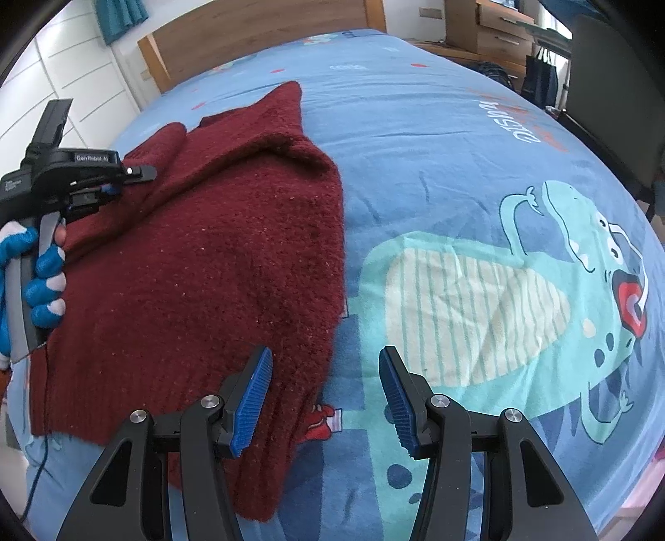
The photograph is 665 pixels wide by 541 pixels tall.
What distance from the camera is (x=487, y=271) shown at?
0.142m

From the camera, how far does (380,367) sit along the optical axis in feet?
0.367

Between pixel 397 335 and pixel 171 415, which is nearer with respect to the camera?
pixel 171 415

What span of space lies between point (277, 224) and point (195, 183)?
134 mm

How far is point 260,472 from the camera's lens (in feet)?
0.318

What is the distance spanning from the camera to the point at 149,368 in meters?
0.139

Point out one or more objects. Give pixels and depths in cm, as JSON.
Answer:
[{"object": "sweater", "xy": [208, 270], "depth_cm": 16.1}]

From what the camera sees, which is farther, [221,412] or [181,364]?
[181,364]

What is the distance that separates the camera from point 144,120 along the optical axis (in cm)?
66.6

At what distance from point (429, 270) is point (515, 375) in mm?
84

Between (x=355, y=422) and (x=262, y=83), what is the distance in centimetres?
67.8

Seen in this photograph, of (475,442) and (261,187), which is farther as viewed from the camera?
(261,187)

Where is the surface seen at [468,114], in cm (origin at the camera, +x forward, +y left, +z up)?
(25.5, -18.9, 23.1)

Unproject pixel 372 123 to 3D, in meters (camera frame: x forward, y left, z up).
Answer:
(0.255, -0.050, 0.188)

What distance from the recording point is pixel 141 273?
0.177m

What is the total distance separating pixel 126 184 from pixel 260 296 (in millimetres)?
220

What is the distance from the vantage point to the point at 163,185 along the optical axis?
0.229 meters

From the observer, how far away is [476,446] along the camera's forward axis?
0.063 m
